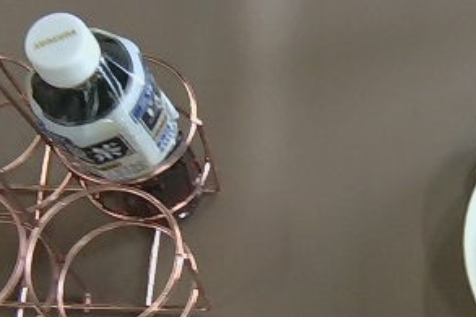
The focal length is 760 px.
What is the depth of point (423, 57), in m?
0.583
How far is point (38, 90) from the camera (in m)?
0.367
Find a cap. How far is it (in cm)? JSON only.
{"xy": [64, 49], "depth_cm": 34.0}
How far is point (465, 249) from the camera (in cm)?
48.5
